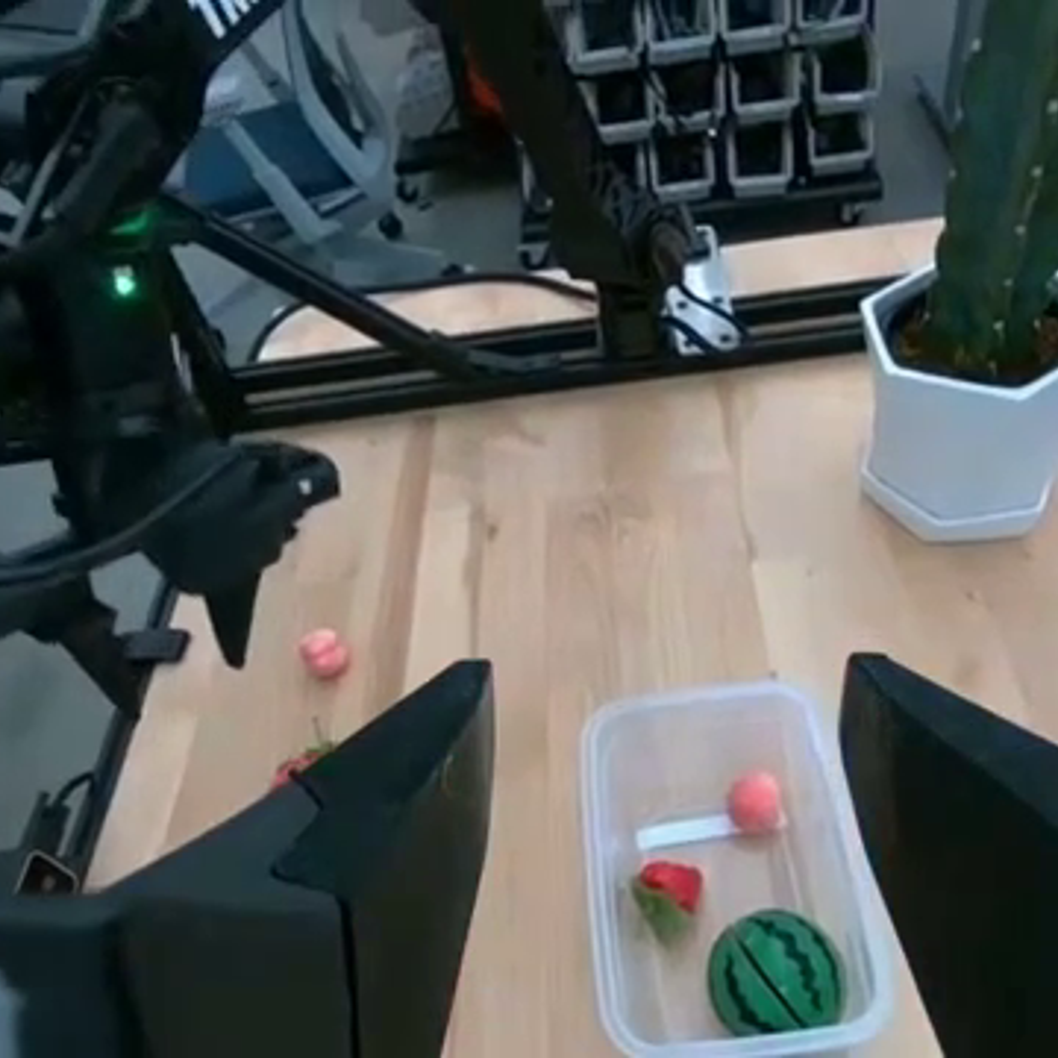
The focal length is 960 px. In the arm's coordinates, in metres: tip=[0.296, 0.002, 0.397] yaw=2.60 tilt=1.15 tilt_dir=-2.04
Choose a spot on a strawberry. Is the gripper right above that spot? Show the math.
Strawberry: at (665, 891)
Spot straight below the gripper: below the picture
Error right in the picture ≈ -0.026 m
Error up in the picture ≈ 0.144 m
Picture right, in the arm's axes = (cos(yaw), sin(yaw)) = (cos(2.60), sin(2.60)) = (-0.857, 0.516)
Picture up, in the arm's axes = (-sin(yaw), cos(yaw)) = (-0.516, -0.857)
Move = error right × picture right + error up × picture up = -0.026 × (-0.857, 0.516) + 0.144 × (-0.516, -0.857) = (-0.052, -0.137) m
Goal = tip + move = (0.296, 0.002) + (-0.052, -0.137) = (0.244, -0.135) m
Length of the move = √((-0.052)² + (-0.137)²) = 0.147 m
Lined up (within 0.02 m)? 0.147 ≥ 0.02, so no
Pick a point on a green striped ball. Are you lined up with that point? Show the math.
Green striped ball: at (777, 974)
Spot straight below the gripper: below the picture
Error right in the picture ≈ 0.021 m
Error up in the picture ≈ 0.093 m
Picture right, in the arm's axes = (cos(yaw), sin(yaw)) = (cos(2.60), sin(2.60)) = (-0.857, 0.516)
Picture up, in the arm's axes = (-sin(yaw), cos(yaw)) = (-0.516, -0.857)
Move = error right × picture right + error up × picture up = 0.021 × (-0.857, 0.516) + 0.093 × (-0.516, -0.857) = (-0.066, -0.069) m
Goal = tip + move = (0.296, 0.002) + (-0.066, -0.069) = (0.230, -0.067) m
Length of the move = √((-0.066)² + (-0.069)²) = 0.095 m
Lined up (within 0.02 m)? 0.095 ≥ 0.02, so no
